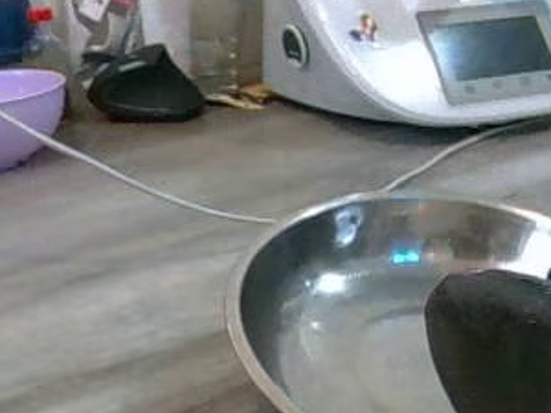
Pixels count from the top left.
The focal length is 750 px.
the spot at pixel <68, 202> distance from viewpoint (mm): 486
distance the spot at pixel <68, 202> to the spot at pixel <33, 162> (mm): 105
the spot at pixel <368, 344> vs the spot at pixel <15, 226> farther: spot at pixel <15, 226>
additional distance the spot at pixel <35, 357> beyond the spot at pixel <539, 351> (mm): 225
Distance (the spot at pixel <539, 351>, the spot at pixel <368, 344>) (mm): 231
